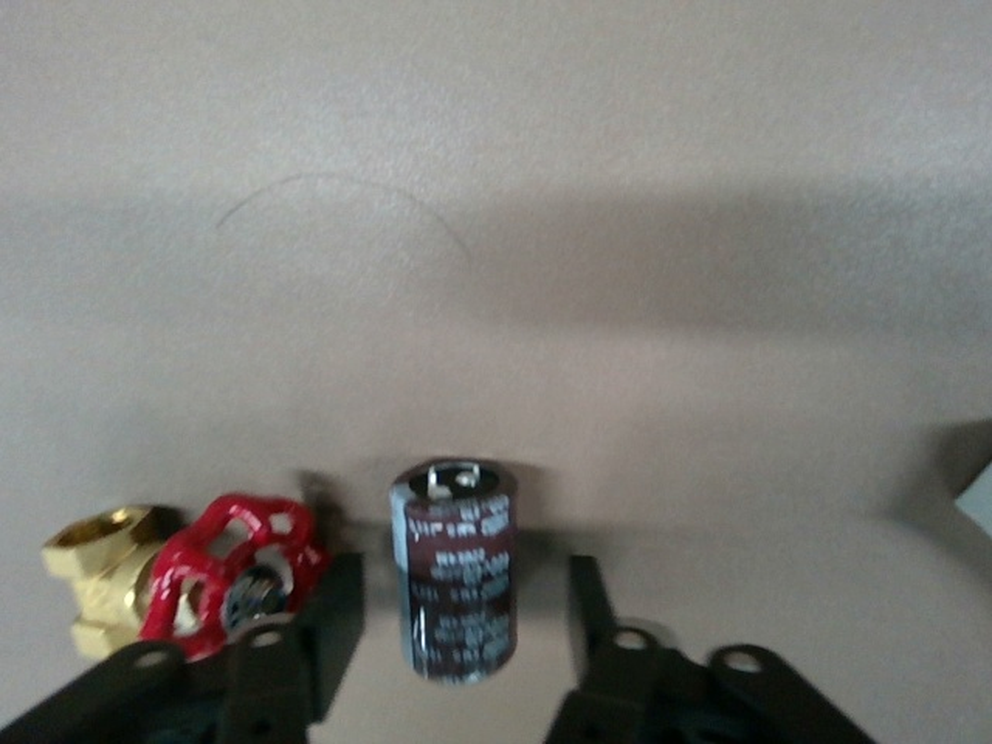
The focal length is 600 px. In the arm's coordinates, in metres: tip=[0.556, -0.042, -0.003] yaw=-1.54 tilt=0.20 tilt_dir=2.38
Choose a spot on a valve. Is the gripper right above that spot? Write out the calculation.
Valve: pixel (203, 566)
Going straight down, the gripper lands at: (463, 605)
Gap right in the picture ≈ -0.049 m
Gap up in the picture ≈ 0.030 m
Picture right, in the arm's axes = (cos(yaw), sin(yaw)) = (cos(-1.54), sin(-1.54)) = (0.031, -1.000)
Picture up, in the arm's axes = (-sin(yaw), cos(yaw)) = (1.000, 0.031)
Move = gap right × picture right + gap up × picture up = -0.049 × (0.031, -1.000) + 0.030 × (1.000, 0.031) = (0.028, 0.050) m
Goal = tip + move = (0.556, -0.042) + (0.028, 0.050) = (0.584, 0.008) m
Length of the move = √(0.028² + 0.050²) = 0.057 m
Lined up (within 0.02 m)? 0.057 ≥ 0.02, so no
